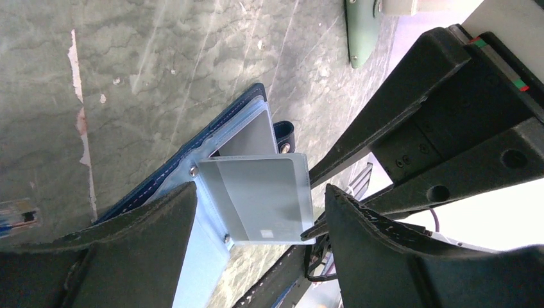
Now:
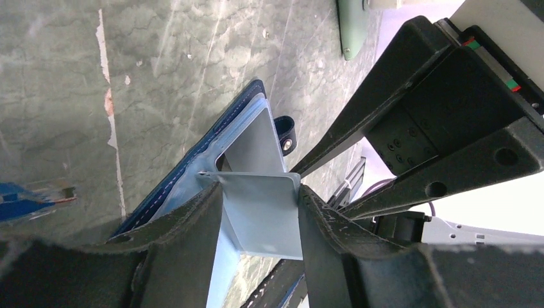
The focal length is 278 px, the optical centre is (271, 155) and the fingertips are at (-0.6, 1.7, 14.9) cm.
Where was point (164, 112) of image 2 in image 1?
[143, 129]
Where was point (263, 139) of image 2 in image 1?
[258, 142]
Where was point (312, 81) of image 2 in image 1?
[313, 90]
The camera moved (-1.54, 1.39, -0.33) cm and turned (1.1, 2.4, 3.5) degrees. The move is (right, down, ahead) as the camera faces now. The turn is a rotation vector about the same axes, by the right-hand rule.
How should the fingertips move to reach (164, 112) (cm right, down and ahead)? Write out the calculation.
In image 1: (143, 129)
Lens distortion: small
Corrected for the turn = (143, 129) rotated by (-1.1, -2.4, -3.5) degrees = (128, 142)
Shift in x = 128 - 164 = -36 px
Pixels from centre = 128 - 271 = -143 px
Depth = (focal length * move right - pixels from centre * move ahead) / shift = (278 * (-1.54) - (-143) * (-0.33)) / (-36) = (-428.12 - 47.19) / (-36) = -475.31 / (-36) = 13.2 cm
Right of the camera = (x - centre x) * depth / focal length = (164 - 271) * 13.2 / 278 = -5.1 cm
Down from the camera = (y - centre y) * depth / focal length = (112 - 155) * 13.2 / 278 = -2.0 cm
From the fingertips = (right, down, depth) - fingertips = (-5.1, -2.0, 13.2) - (-0.6, 1.7, 14.9) = (-4.5, -3.7, -1.7) cm
If I closed now, would that point be between the fingertips? no
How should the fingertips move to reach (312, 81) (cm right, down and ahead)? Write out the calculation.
In image 1: (313, 90)
Lens distortion: small
Corrected for the turn = (313, 90) rotated by (-1.1, -2.4, -3.5) degrees = (297, 94)
Shift in x = 297 - 312 = -15 px
Pixels from centre = 297 - 271 = 26 px
Depth = (focal length * move right - pixels from centre * move ahead) / shift = (278 * (-1.54) - 26 * (-0.33)) / (-15) = (-428.12 - (-8.58)) / (-15) = -419.54 / (-15) = 28.0 cm
Right of the camera = (x - centre x) * depth / focal length = (312 - 271) * 28.0 / 278 = 4.1 cm
Down from the camera = (y - centre y) * depth / focal length = (81 - 155) * 28.0 / 278 = -7.5 cm
From the fingertips = (right, down, depth) - fingertips = (4.1, -7.5, 28.0) - (-0.6, 1.7, 14.9) = (4.7, -9.2, 13.1) cm
If I closed now, would that point be between the fingertips? no
